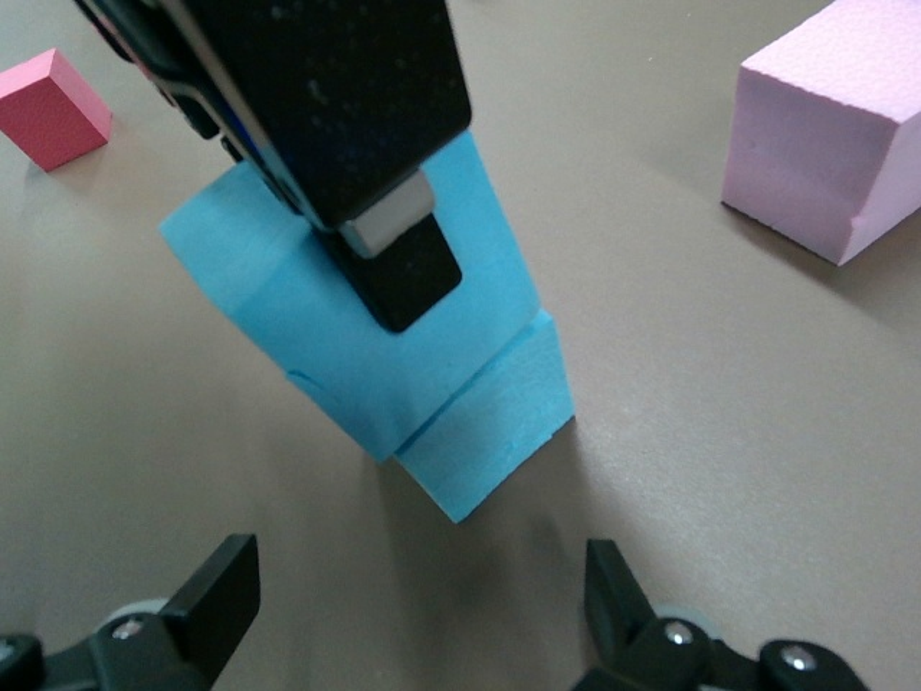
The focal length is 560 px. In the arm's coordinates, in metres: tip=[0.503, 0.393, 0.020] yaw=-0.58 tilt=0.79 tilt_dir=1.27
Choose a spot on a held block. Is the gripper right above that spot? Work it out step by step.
Held block: pixel (325, 310)
Where the gripper would land: (456, 575)
Error right in the image ≈ 0.006 m, after correcting for the viewing angle (in raw pixels, the point is left of the landing spot)
Error up in the image ≈ 0.024 m
Image right, in the arm's axes = (cos(yaw), sin(yaw)) = (cos(-0.58), sin(-0.58)) = (0.836, -0.548)
Image up, in the arm's axes = (-sin(yaw), cos(yaw)) = (0.548, 0.836)
Move = error right × image right + error up × image up = 0.006 × (0.836, -0.548) + 0.024 × (0.548, 0.836) = (0.018, 0.017) m
Target = tip + move = (0.503, 0.393) + (0.018, 0.017) = (0.521, 0.410) m
Length of the move = √(0.018² + 0.017²) = 0.025 m
Lined up (within 0.02 m)? 0.025 ≥ 0.02, so no
